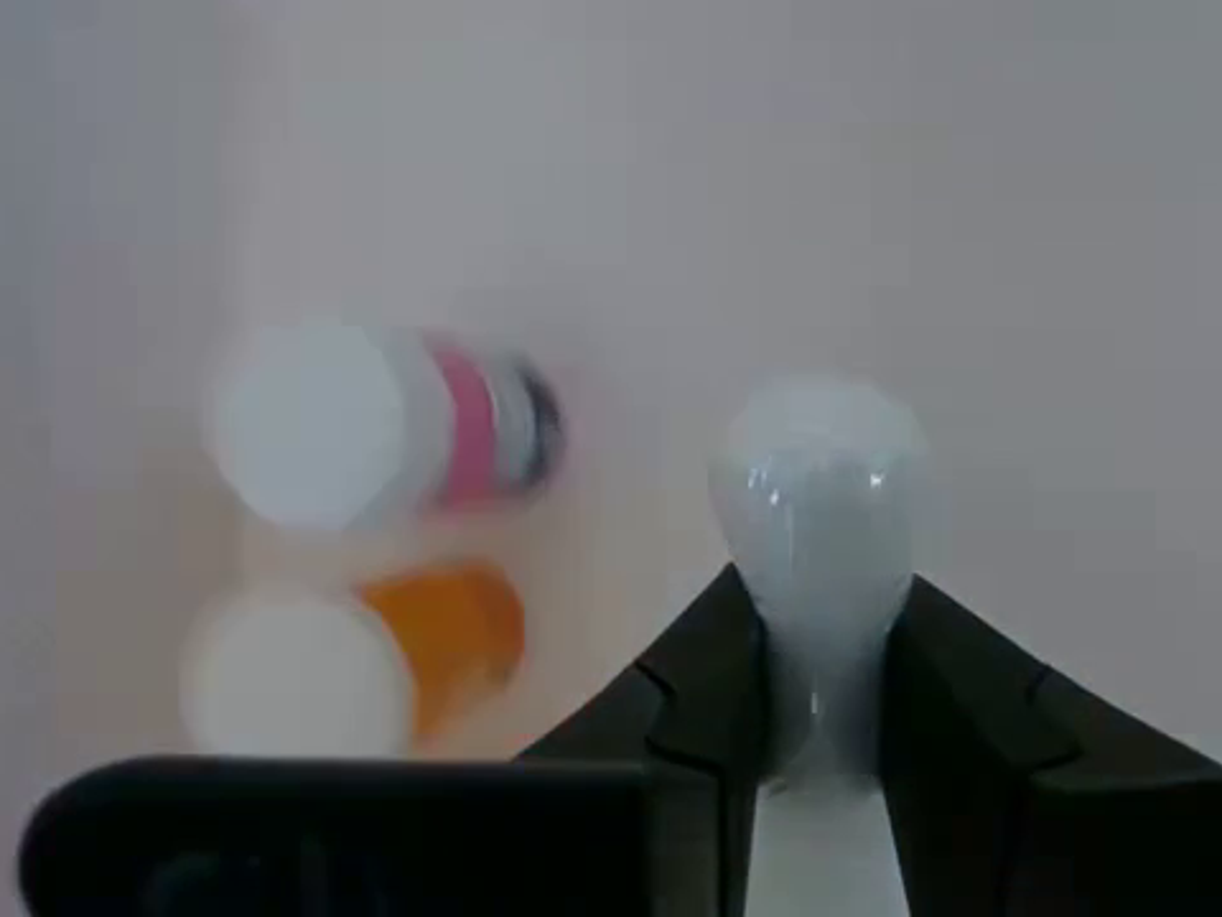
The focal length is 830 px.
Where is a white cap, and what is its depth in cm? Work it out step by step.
Location: (332, 416)
Edges: (212, 415), (448, 438)
Span in pixels = √((448 - 212)² + (438 - 415)²) = 237 px
Physical span ≈ 4.4 cm
Depth = focal length · physical span / span in pixels = 830 · 4.4 / 237 = 15.4 cm
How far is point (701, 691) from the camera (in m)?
0.071
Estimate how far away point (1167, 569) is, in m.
0.192
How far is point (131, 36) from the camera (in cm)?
24.6
